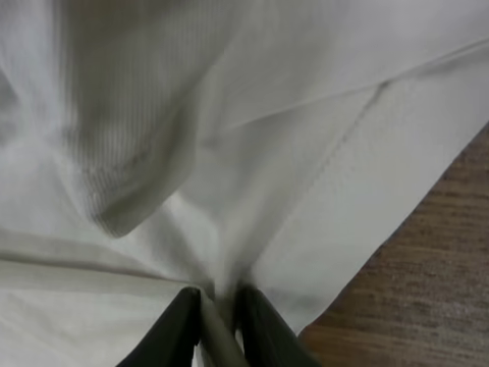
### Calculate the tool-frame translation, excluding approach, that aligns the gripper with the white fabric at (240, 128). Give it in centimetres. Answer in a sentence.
To center the white fabric at (240, 128) on the tool axis, the gripper moves 0.5 cm to the right and 4.8 cm up.

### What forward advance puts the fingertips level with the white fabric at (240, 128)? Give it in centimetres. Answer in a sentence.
For the fingertips to be even with the white fabric at (240, 128), the arm must advance 1.3 cm.

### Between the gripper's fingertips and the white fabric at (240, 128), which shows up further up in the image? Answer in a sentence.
The white fabric at (240, 128) is further up in the image.

